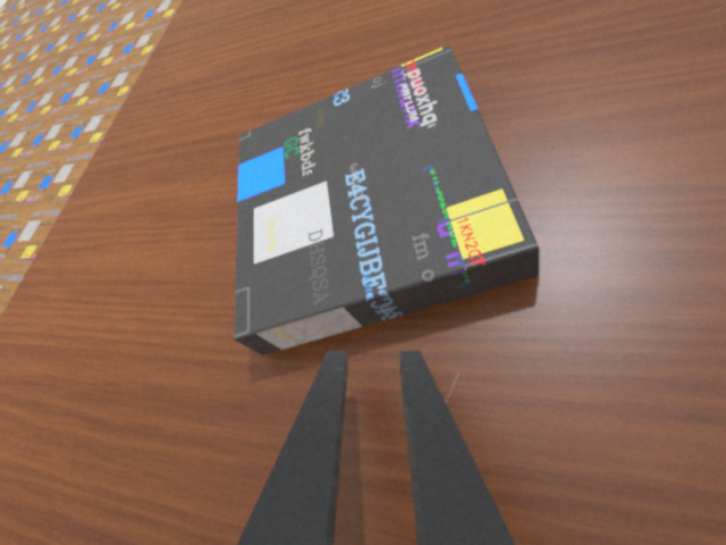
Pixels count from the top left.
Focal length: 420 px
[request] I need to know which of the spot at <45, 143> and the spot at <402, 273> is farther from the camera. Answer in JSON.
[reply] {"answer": "spot at <45, 143>"}
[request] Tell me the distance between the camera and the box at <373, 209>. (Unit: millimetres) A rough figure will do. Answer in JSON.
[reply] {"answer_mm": 180}
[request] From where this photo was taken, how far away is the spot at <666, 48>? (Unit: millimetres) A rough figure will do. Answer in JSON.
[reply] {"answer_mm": 194}
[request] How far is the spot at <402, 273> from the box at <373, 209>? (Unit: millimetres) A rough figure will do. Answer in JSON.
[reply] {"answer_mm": 35}
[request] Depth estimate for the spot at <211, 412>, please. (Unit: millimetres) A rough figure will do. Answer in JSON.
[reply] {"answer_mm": 189}
